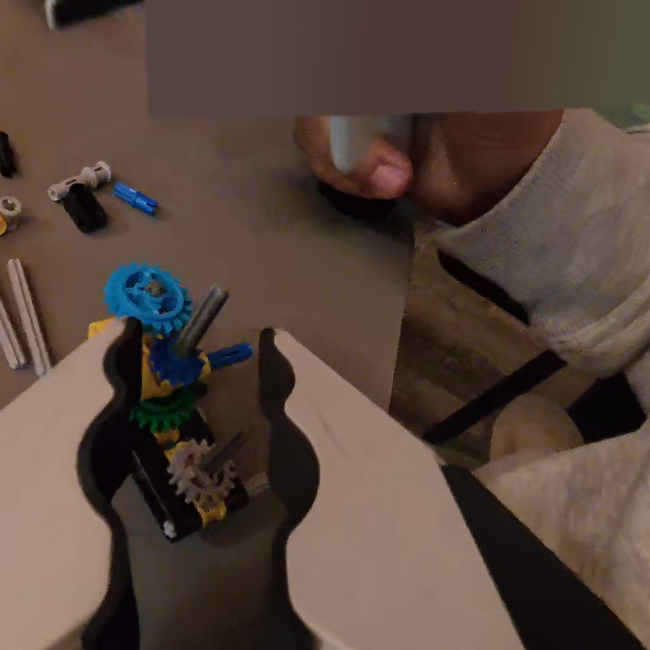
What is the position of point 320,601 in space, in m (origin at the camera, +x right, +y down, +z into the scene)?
(-0.001, 0.032, 0.072)

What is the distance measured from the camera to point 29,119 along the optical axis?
226 mm

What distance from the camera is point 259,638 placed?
0.162 m

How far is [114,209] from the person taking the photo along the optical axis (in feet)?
0.731

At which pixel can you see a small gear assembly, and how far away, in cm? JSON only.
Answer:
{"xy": [171, 417], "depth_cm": 16.4}

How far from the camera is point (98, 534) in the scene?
2.97 inches

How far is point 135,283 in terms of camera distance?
0.158m

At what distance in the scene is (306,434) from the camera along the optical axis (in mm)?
100

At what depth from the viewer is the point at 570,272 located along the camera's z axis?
32.3cm

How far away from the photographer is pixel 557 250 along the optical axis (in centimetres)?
31.5

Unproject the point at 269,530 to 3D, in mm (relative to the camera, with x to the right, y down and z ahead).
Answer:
(-17, 61, 183)

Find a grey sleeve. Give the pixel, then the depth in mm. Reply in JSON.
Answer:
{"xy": [588, 247], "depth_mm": 312}
